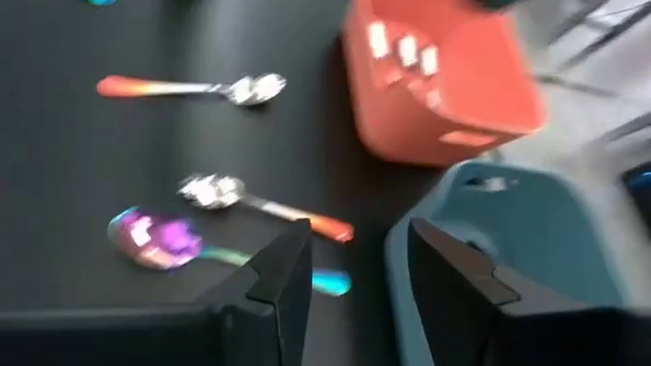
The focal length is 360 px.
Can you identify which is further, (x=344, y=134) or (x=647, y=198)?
(x=647, y=198)

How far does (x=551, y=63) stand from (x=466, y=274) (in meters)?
3.18

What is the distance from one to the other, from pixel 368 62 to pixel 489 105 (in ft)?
0.57

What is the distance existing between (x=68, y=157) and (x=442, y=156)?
36.7 centimetres

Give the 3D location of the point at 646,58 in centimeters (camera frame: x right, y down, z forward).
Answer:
(318.7, -123.9, 352.2)

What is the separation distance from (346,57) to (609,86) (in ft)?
11.17

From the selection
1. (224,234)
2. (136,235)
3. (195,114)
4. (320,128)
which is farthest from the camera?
(320,128)

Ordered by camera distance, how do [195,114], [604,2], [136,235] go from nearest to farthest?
[136,235] < [195,114] < [604,2]

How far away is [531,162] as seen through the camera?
204.6 centimetres

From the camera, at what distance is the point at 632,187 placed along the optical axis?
7.628 ft

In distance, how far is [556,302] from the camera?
0.06 m

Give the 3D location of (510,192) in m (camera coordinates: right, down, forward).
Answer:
(0.189, 0.010, 0.363)

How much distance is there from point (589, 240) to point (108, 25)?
1.704 ft

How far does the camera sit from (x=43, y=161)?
0.28 metres

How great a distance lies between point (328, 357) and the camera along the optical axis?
304mm

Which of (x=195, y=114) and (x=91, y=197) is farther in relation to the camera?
(x=195, y=114)

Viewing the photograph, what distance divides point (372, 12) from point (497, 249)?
0.36m

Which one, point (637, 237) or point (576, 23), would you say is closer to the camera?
point (637, 237)

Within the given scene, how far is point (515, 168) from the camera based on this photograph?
328mm

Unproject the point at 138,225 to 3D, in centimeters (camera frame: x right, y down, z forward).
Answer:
(-13.8, 3.1, 26.0)

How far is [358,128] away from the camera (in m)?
0.43

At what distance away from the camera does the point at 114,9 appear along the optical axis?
36.6cm

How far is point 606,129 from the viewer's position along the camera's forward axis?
2.58 metres
